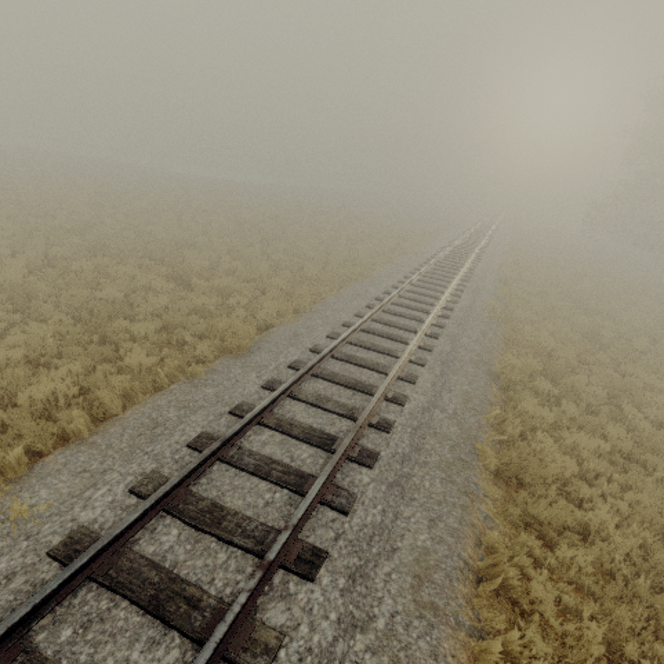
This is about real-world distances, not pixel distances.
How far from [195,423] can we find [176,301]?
692 cm

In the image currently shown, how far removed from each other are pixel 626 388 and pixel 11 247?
63.5 feet

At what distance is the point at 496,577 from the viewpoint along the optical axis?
18.1 feet

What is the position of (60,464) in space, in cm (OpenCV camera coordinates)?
(-364, 177, 577)

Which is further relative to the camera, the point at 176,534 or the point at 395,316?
the point at 395,316

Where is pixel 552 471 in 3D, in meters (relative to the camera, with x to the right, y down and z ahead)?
(3.84, 2.44, 7.78)

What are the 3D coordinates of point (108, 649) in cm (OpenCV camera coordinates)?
(-191, 271, 368)

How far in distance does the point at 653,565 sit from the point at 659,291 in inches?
1094

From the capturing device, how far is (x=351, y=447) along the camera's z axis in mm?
6817

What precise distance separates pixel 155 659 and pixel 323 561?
1845mm

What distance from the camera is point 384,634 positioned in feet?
14.4

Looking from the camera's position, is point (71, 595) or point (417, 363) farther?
point (417, 363)

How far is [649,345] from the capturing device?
16608 mm

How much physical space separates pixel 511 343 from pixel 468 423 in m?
7.25

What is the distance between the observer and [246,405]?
747cm

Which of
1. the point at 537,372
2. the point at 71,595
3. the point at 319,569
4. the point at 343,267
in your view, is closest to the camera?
the point at 71,595

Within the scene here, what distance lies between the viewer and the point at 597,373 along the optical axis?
1267cm

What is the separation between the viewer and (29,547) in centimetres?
443

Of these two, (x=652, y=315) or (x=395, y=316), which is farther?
(x=652, y=315)

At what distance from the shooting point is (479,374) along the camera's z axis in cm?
1094

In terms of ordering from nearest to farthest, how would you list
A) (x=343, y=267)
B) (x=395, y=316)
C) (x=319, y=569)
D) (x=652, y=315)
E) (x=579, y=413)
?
(x=319, y=569) → (x=579, y=413) → (x=395, y=316) → (x=343, y=267) → (x=652, y=315)
